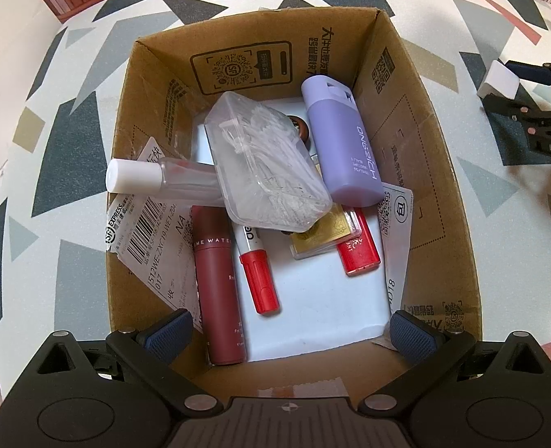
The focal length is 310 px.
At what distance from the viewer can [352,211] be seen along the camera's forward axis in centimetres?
18.3

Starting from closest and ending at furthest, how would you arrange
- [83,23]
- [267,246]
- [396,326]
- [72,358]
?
[72,358] → [396,326] → [267,246] → [83,23]

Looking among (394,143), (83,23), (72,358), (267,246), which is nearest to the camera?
(72,358)

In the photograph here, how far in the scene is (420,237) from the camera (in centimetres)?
14.3

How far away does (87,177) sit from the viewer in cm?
23.8

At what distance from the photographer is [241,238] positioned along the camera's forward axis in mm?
192

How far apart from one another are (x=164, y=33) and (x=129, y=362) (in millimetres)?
179

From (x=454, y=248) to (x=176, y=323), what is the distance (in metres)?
0.125

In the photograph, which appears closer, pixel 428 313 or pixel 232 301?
pixel 428 313

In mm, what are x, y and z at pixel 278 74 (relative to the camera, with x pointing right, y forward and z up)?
(1, 195, 108)

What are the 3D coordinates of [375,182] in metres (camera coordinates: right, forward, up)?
(0.060, 0.170, 0.026)

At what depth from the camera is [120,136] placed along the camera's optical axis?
13.1cm

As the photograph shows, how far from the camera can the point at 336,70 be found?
192 millimetres

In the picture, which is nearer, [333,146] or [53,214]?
[333,146]

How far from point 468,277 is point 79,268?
27.7 centimetres

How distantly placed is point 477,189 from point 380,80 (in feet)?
0.409

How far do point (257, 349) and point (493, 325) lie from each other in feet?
0.598

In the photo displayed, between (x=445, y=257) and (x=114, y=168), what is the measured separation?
157 millimetres

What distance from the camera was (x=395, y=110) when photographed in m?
0.150

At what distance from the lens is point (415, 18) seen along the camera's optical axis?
0.849 ft

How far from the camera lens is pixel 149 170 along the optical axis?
0.419ft

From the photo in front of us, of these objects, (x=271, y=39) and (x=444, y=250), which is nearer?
(x=444, y=250)

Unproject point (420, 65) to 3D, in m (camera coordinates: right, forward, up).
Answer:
(0.140, 0.236, 0.158)
